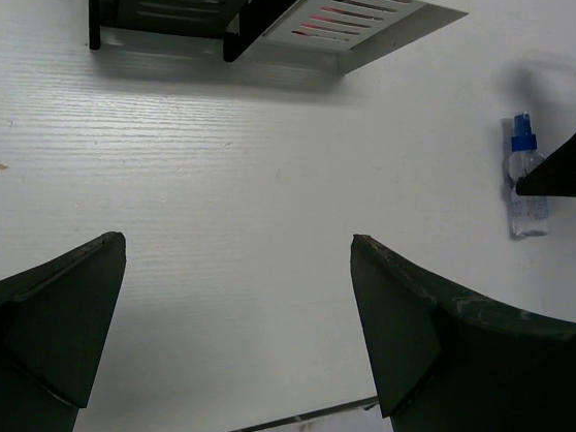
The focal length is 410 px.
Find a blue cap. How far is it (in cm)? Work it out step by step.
Pixel: (522, 141)
Edge pixels: (522, 114), (524, 150)
Apparent size = √((524 − 522)² + (150 − 114)²) = 36 px
Physical size ≈ 4.0 cm
Depth = focal length × physical size / apparent size = 410 × 4.0 / 36 = 45.6 cm
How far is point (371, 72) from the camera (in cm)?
37.2
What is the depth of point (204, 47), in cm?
31.4
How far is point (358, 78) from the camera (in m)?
0.368
